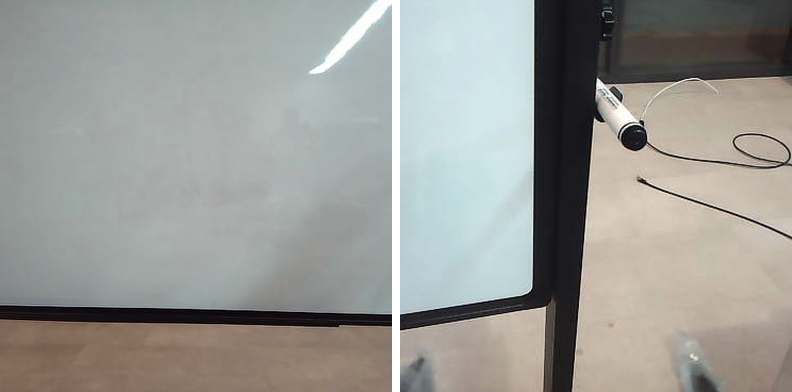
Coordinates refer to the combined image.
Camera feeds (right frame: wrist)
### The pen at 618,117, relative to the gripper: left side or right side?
right

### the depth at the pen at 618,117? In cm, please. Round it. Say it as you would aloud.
twenty-seven centimetres

